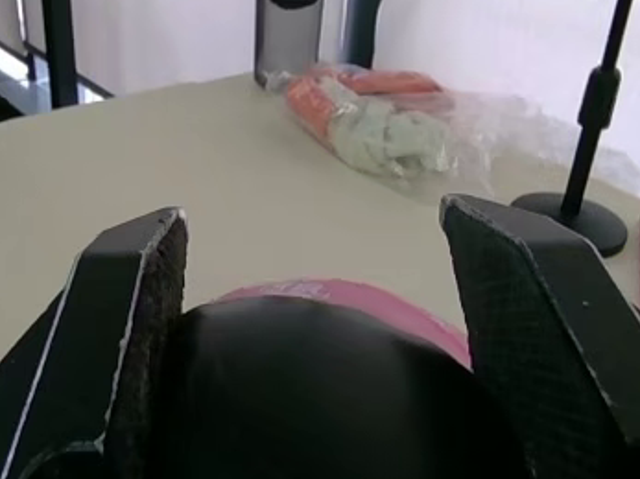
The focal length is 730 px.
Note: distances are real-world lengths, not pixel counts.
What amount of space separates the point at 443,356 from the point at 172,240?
35 millimetres

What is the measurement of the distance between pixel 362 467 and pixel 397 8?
1.12 metres

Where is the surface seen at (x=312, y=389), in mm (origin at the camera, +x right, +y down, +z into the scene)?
(-1, 15, 73)

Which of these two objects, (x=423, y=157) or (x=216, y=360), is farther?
(x=423, y=157)

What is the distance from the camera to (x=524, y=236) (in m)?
0.08

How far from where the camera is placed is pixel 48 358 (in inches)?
2.49

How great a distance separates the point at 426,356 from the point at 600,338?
2.0 cm

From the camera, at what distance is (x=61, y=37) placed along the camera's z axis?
161.0 cm

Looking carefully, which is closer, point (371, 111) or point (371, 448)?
point (371, 448)

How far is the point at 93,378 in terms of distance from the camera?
0.201 ft

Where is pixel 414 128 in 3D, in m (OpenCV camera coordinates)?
(0.096, -0.116, 0.751)

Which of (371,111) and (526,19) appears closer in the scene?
(371,111)

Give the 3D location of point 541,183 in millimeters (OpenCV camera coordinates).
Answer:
(230, -60, 777)

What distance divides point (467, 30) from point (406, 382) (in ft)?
3.36

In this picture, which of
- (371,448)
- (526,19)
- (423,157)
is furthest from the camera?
(526,19)

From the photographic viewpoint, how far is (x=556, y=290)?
72 millimetres

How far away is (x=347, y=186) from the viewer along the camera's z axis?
74.7 cm

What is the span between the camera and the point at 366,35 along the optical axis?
115.0 cm

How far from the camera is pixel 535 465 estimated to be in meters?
0.07

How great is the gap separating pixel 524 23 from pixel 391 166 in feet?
1.19

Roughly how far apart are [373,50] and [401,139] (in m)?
0.47

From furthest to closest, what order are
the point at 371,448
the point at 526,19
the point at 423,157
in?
the point at 526,19 → the point at 423,157 → the point at 371,448

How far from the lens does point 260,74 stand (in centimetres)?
96.4
